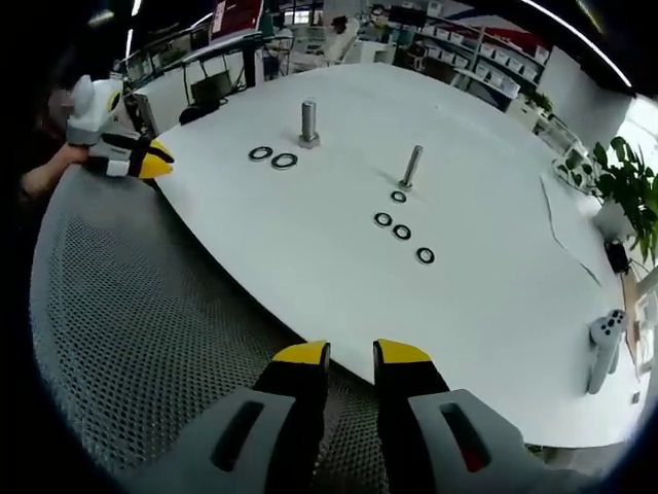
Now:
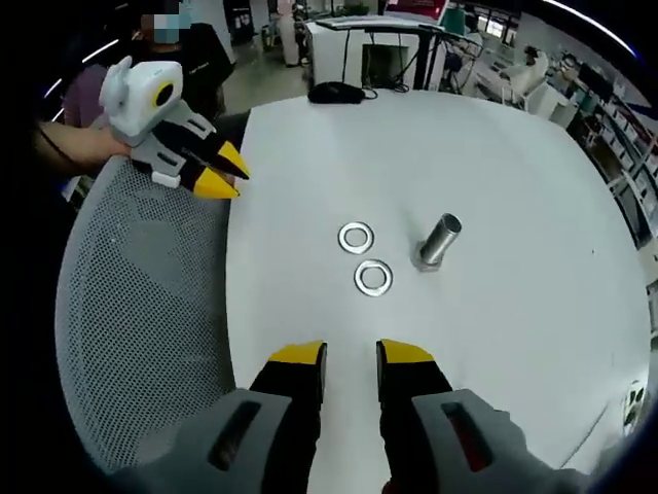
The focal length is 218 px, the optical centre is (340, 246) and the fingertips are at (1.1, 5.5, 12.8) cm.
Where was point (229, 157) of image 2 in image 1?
[158, 147]
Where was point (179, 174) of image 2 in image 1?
[129, 159]
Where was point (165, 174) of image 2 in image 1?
[119, 160]
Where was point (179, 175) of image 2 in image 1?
[129, 160]
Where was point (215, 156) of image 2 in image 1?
[149, 148]
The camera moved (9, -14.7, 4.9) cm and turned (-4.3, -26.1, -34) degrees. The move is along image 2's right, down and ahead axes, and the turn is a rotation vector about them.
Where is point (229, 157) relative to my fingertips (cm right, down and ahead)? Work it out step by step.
Match in image 1: (158, 147)
Lens distortion: too large to triangulate
Estimated depth ≈ 19.6 cm
Right of the camera ≈ -11.8 cm
Down from the camera ≈ -9.4 cm
From the fingertips = (right, down, depth) - fingertips = (-11.8, -9.4, 19.6) - (1.1, 5.5, 12.8) = (-12.9, -14.9, 6.8) cm
Between the fingers? no
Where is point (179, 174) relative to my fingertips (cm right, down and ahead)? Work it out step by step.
Match in image 1: (129, 159)
Lens distortion: too large to triangulate
Estimated depth ≈ 15.7 cm
Right of the camera ≈ -15.4 cm
Down from the camera ≈ -6.8 cm
From the fingertips = (right, down, depth) - fingertips = (-15.4, -6.8, 15.7) - (1.1, 5.5, 12.8) = (-16.5, -12.3, 2.9) cm
Between the fingers? no
